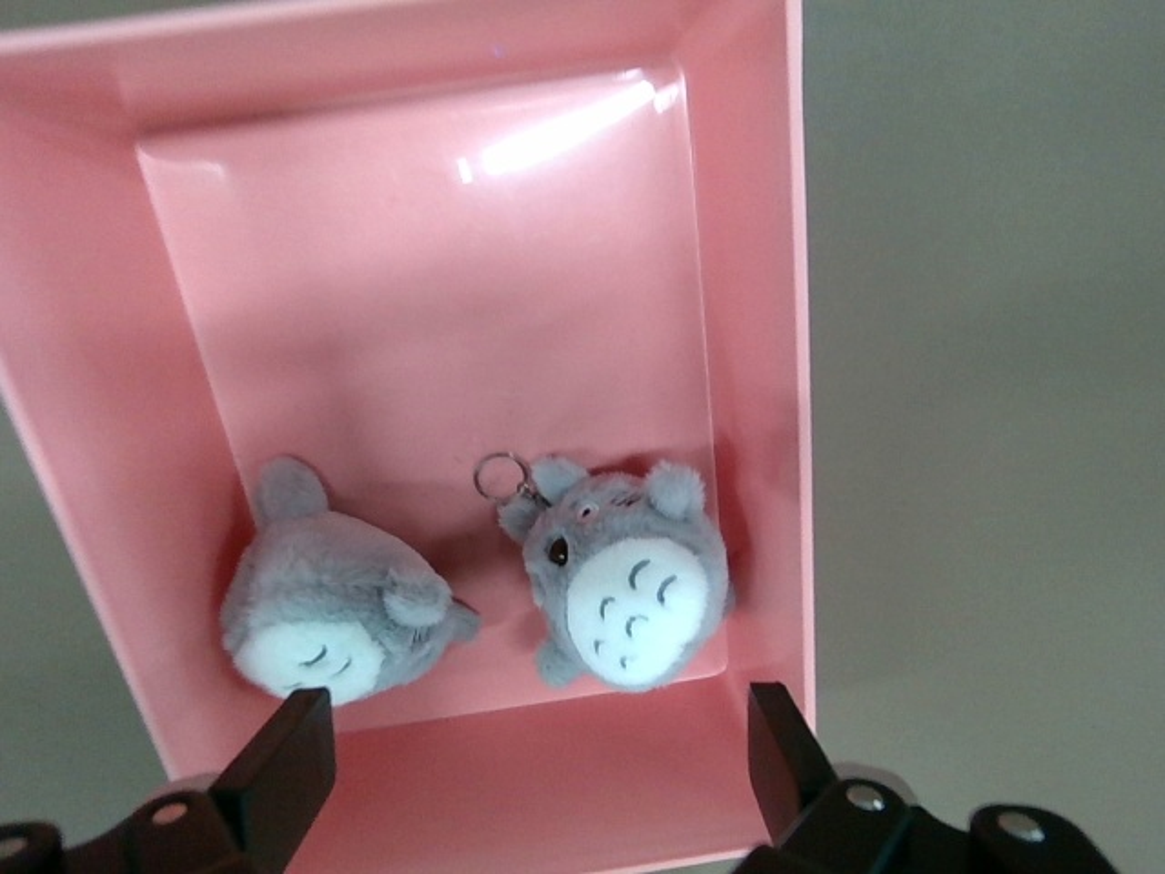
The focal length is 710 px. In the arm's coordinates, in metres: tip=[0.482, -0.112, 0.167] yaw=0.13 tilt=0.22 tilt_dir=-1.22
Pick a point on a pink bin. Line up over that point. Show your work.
Pink bin: pixel (390, 241)
Spot straight below the gripper: (540, 450)
Gap right in the picture ≈ -0.059 m
Gap up in the picture ≈ 0.093 m
Picture right, in the arm's axes = (cos(yaw), sin(yaw)) = (cos(0.13), sin(0.13)) = (0.992, 0.130)
Picture up, in the arm's axes = (-sin(yaw), cos(yaw)) = (-0.130, 0.992)
Move = gap right × picture right + gap up × picture up = -0.059 × (0.992, 0.130) + 0.093 × (-0.130, 0.992) = (-0.071, 0.085) m
Goal = tip + move = (0.482, -0.112) + (-0.071, 0.085) = (0.411, -0.027) m
Length of the move = √((-0.071)² + 0.085²) = 0.111 m
Lined up already (within 0.02 m)? 0.111 ≥ 0.02, so no
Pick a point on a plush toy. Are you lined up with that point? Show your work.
Plush toy: pixel (334, 605)
Spot straight below the gripper: (540, 450)
Gap right in the picture ≈ -0.079 m
Gap up in the picture ≈ -0.035 m
Picture right, in the arm's axes = (cos(yaw), sin(yaw)) = (cos(0.13), sin(0.13)) = (0.992, 0.130)
Picture up, in the arm's axes = (-sin(yaw), cos(yaw)) = (-0.130, 0.992)
Move = gap right × picture right + gap up × picture up = -0.079 × (0.992, 0.130) + (-0.035) × (-0.130, 0.992) = (-0.074, -0.045) m
Goal = tip + move = (0.482, -0.112) + (-0.074, -0.045) = (0.408, -0.157) m
Length of the move = √((-0.074)² + (-0.045)²) = 0.087 m
Lined up (within 0.02 m)? 0.087 ≥ 0.02, so no
